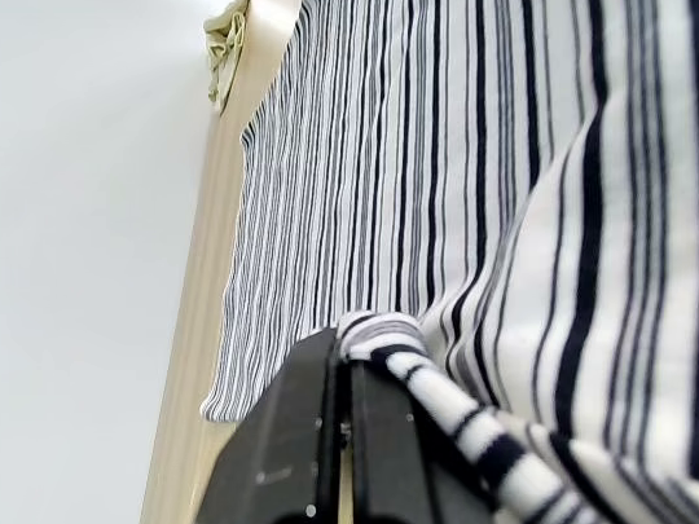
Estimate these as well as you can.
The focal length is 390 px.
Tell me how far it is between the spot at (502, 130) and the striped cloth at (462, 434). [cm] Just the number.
9.4
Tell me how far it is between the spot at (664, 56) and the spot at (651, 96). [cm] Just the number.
0.8
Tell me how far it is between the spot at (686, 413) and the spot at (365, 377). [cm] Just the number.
5.1
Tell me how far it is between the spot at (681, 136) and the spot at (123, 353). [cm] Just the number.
68.1
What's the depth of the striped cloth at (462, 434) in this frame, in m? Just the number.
0.060
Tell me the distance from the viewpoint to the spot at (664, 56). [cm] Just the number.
8.6
